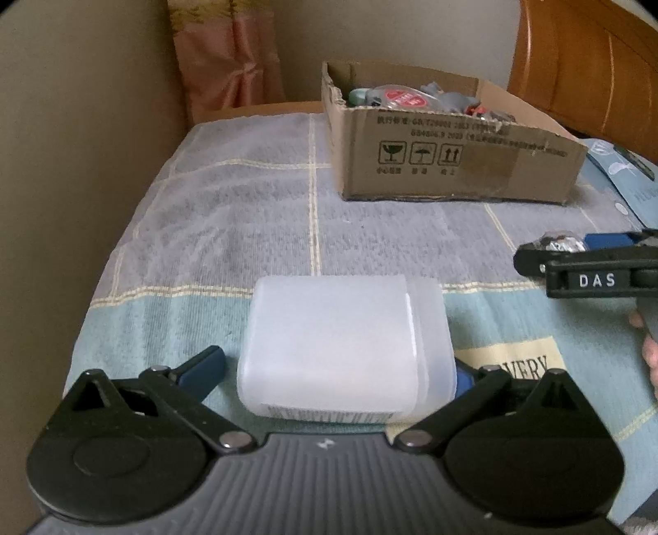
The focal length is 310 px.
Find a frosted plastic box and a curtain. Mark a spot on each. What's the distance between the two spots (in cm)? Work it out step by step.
Frosted plastic box: at (346, 346), depth ≈ 11.5 cm
Curtain: at (230, 54), depth ≈ 49.9 cm
Offset in the image plane ≈ 53.7 cm
Depth offset = 49.9 - 11.5 = 38.4 cm
Total distance = sqrt(offset in the image plane^2 + depth offset^2) = sqrt(53.7^2 + 38.4^2) = 66.0 cm
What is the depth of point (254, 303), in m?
0.132
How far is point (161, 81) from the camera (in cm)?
48.9
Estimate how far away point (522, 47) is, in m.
0.538
